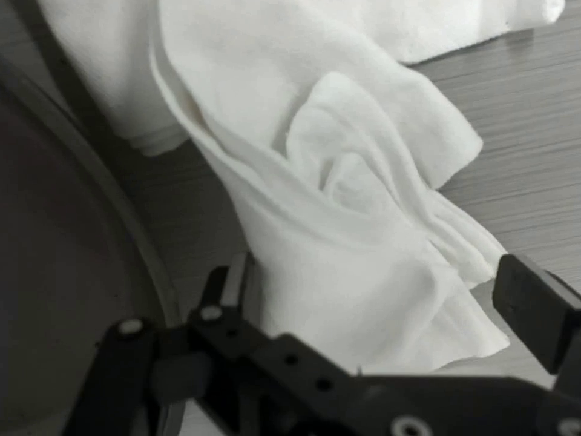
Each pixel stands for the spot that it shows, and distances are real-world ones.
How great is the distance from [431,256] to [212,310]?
126 mm

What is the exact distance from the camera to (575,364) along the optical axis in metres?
0.09

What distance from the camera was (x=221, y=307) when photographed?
0.390ft

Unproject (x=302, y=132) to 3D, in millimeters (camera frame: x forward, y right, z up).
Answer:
(185, 5, 36)

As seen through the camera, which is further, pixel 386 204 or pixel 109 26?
pixel 386 204

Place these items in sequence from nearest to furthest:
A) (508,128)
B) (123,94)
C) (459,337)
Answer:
(123,94) → (508,128) → (459,337)

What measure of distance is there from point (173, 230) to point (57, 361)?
0.11 metres

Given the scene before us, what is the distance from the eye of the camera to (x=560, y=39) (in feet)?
0.61

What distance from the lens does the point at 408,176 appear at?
19.5cm

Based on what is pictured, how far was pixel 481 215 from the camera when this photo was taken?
0.22 meters

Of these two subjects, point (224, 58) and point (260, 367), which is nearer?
point (260, 367)

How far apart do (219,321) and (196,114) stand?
0.08 m

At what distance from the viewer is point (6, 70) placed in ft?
0.46

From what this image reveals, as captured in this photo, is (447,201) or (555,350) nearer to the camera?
(555,350)

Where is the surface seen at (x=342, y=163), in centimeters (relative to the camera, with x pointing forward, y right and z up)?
(18.9, 2.2, 2.3)

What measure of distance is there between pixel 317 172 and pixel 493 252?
9.7 cm

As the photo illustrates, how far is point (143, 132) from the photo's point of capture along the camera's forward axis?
7.12 inches

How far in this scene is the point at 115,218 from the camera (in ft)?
0.71

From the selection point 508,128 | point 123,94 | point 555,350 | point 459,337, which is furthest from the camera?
point 459,337

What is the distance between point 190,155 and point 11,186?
8.7 cm

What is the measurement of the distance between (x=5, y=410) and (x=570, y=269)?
0.34m

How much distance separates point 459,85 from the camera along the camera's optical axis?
0.19 meters

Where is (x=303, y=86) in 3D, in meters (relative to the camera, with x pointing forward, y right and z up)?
(0.185, 0.005, 0.055)
